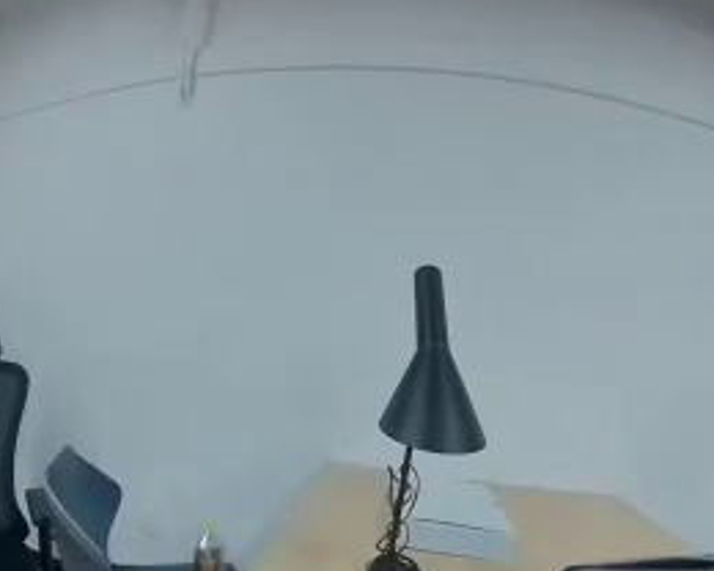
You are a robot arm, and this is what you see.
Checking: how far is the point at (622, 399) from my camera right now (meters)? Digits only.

1.22

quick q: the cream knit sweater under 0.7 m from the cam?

Not in view

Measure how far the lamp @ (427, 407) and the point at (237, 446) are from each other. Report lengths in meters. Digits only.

1.05

